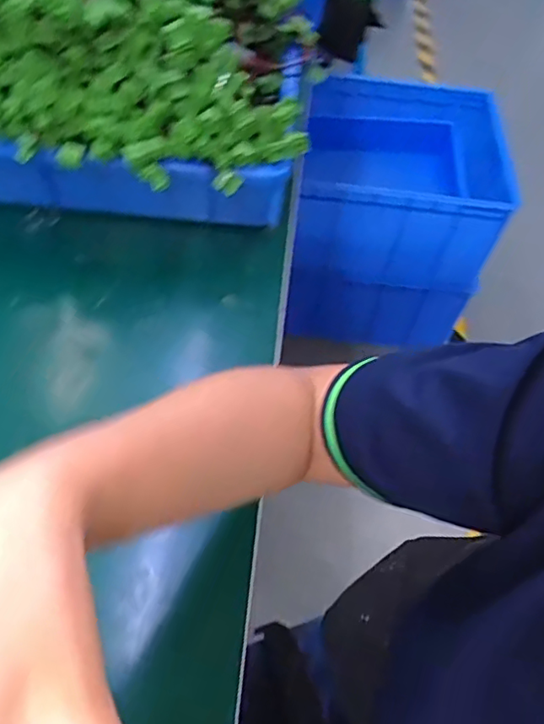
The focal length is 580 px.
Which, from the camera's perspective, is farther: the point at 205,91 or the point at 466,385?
the point at 205,91

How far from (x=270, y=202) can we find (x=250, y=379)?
26.8 cm

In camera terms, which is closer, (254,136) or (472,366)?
(472,366)

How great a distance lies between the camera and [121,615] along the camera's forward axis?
0.344 meters

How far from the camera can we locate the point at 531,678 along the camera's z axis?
0.238 m

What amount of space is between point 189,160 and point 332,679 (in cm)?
43.0

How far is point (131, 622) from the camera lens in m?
0.345

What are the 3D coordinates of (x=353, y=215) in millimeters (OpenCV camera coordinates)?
(156, -279, 1108)

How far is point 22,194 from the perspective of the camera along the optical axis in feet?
1.772

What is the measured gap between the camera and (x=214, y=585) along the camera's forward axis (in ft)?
1.169

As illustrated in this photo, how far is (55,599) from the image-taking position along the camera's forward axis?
0.525 feet

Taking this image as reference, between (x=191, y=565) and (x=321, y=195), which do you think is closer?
(x=191, y=565)

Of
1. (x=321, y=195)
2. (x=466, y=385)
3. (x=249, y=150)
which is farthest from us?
(x=321, y=195)

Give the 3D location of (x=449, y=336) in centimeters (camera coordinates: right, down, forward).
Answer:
(44.1, -6.3, 144.7)

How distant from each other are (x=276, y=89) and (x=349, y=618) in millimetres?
506

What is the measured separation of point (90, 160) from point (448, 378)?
0.355m

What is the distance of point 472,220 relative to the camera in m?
1.098

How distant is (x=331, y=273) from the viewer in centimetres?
122.4

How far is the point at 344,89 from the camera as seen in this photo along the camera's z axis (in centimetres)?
124.2

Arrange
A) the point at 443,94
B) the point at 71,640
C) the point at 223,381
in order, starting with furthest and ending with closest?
the point at 443,94 > the point at 223,381 > the point at 71,640

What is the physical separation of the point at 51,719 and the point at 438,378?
8.00 inches

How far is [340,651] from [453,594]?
20.3 cm

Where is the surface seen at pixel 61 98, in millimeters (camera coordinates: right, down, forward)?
(-161, -203, 447)
